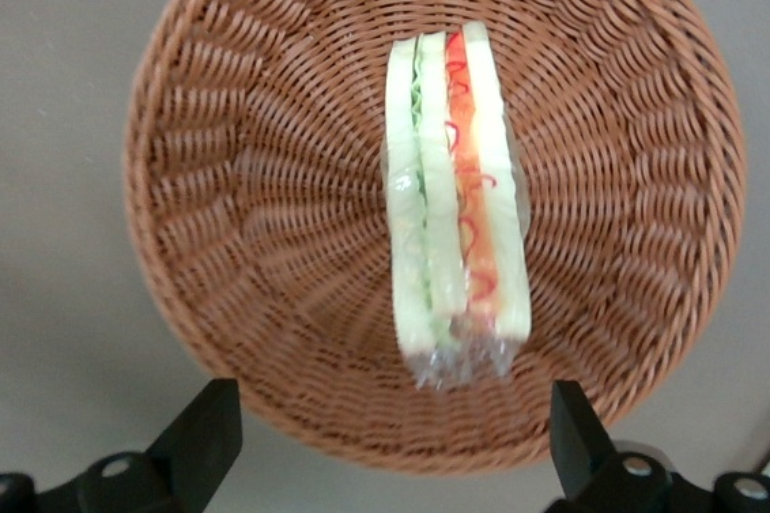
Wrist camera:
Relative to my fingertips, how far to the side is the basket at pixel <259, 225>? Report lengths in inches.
left 3.5 inches
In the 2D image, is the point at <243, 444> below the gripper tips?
yes
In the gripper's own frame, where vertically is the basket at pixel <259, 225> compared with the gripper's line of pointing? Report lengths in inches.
up 1.0 inches
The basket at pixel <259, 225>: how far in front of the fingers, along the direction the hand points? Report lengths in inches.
5.7 inches
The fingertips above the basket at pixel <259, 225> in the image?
no
